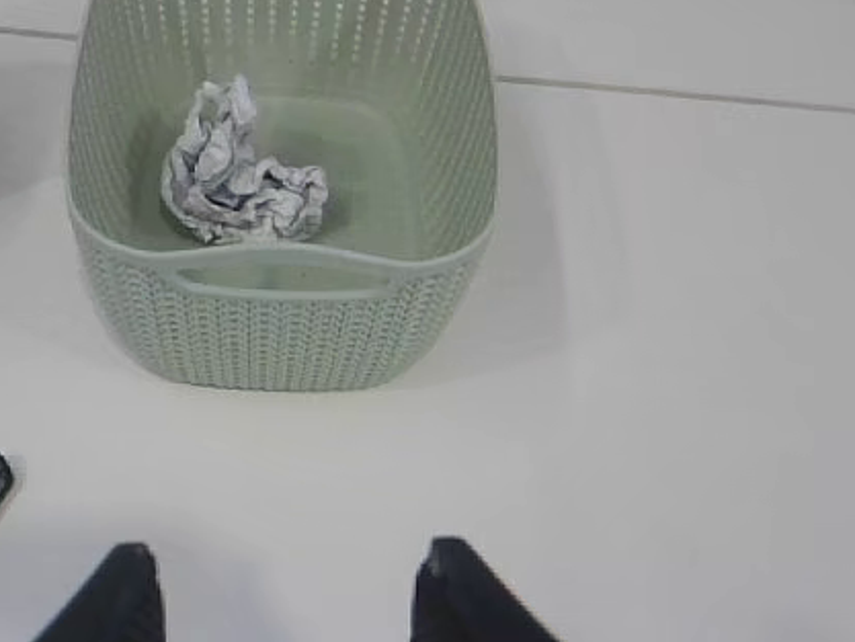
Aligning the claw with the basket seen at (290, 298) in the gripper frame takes 0.6 cm to the right and 4.5 cm down.
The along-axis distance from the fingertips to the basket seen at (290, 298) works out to 20.8 cm.
